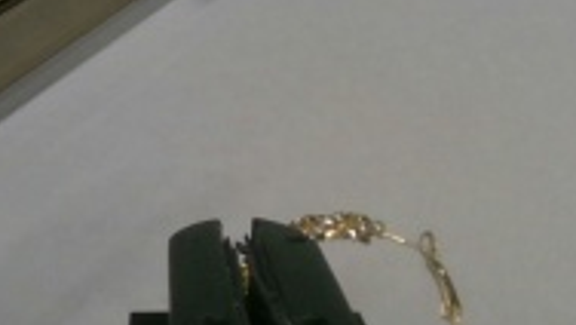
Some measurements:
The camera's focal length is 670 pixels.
Comparing the surface at (x=240, y=216) and the surface at (x=454, y=139), the more distant object is the surface at (x=454, y=139).
Comparing the surface at (x=390, y=7) and the surface at (x=261, y=179), the smaller distance from the camera belongs to the surface at (x=261, y=179).
Of the surface at (x=574, y=182) and the surface at (x=19, y=197), the more remote from the camera is the surface at (x=574, y=182).
As far as I can tell, the surface at (x=412, y=243) is 182 millimetres from the camera.
The distance from the surface at (x=412, y=243) to the surface at (x=261, y=179) is 43 millimetres.
